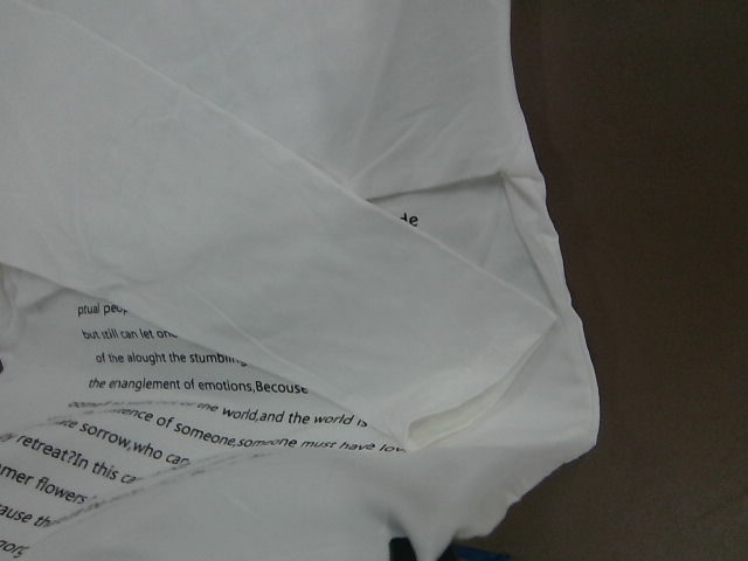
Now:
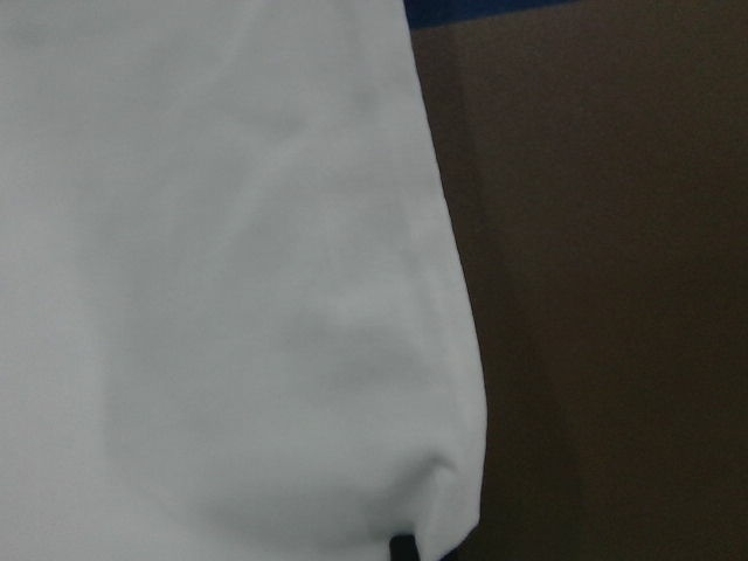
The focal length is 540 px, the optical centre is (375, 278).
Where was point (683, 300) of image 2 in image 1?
[702, 75]
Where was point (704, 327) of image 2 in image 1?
[712, 91]
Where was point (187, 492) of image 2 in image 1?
[416, 167]
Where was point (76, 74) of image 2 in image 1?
out of view
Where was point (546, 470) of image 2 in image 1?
[606, 170]
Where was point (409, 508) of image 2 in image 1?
[527, 180]
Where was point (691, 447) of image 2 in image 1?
[693, 161]
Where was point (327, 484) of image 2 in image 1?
[487, 162]
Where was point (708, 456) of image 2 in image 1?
[703, 168]
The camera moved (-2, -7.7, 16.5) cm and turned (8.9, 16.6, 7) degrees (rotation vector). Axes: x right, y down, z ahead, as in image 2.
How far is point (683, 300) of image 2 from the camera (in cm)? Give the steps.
In image 1: (702, 75)
Lens distortion: small
Corrected for the turn = (702, 75) rotated by (-8.9, -16.6, -7) degrees = (489, 159)
Shift in x = 489 - 683 = -194 px
Pixels from centre = 489 - 375 = 114 px
Depth = (focal length · move right - pixels from centre · move ahead) / shift = (540 · (-2) - 114 · 16.5) / (-194) = (-1080 - 1881) / (-194) = -2961 / (-194) = 15.3 cm
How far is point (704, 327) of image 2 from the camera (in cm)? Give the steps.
In image 1: (712, 91)
Lens distortion: small
Corrected for the turn = (712, 91) rotated by (-8.9, -16.6, -7) degrees = (499, 172)
Shift in x = 499 - 704 = -205 px
Pixels from centre = 499 - 375 = 124 px
Depth = (focal length · move right - pixels from centre · move ahead) / shift = (540 · (-2) - 124 · 16.5) / (-205) = (-1080 - 2046) / (-205) = -3126 / (-205) = 15.2 cm
